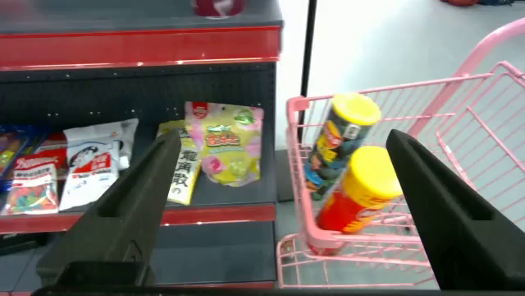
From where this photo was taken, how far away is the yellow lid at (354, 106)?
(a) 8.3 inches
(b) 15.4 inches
b
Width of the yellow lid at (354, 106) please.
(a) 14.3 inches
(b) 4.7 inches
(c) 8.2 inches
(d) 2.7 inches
d
